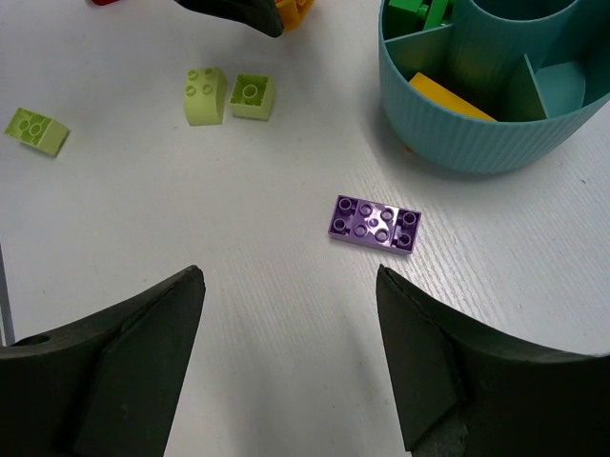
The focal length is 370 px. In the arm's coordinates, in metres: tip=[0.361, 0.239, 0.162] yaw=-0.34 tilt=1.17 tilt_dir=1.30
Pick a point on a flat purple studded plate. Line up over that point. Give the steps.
Flat purple studded plate: pixel (374, 224)
Where the gripper would land: (327, 307)
Offset right in the picture ≈ 0.037 m
Offset up in the picture ≈ 0.058 m
Picture right, in the arm's axes = (cos(yaw), sin(yaw)) = (cos(-0.34), sin(-0.34)) = (0.943, -0.333)
Picture up, in the arm's axes = (-sin(yaw), cos(yaw)) = (0.333, 0.943)
Move = offset right × picture right + offset up × picture up = 0.037 × (0.943, -0.333) + 0.058 × (0.333, 0.943) = (0.054, 0.042) m
Target = tip + move = (0.361, 0.239) + (0.054, 0.042) = (0.415, 0.281) m
Distance to move = √(0.054² + 0.042²) = 0.068 m
Lined up already (within 0.02 m)? 0.068 ≥ 0.02, so no
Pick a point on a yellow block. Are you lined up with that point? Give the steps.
Yellow block: pixel (453, 98)
Where the gripper would land: (327, 307)
Offset right in the picture ≈ 0.090 m
Offset up in the picture ≈ 0.126 m
Picture right, in the arm's axes = (cos(yaw), sin(yaw)) = (cos(-0.34), sin(-0.34)) = (0.943, -0.333)
Picture up, in the arm's axes = (-sin(yaw), cos(yaw)) = (0.333, 0.943)
Move = offset right × picture right + offset up × picture up = 0.090 × (0.943, -0.333) + 0.126 × (0.333, 0.943) = (0.127, 0.089) m
Target = tip + move = (0.361, 0.239) + (0.127, 0.089) = (0.488, 0.328) m
Distance to move = √(0.127² + 0.089²) = 0.155 m
Lined up (within 0.02 m)? 0.155 ≥ 0.02, so no
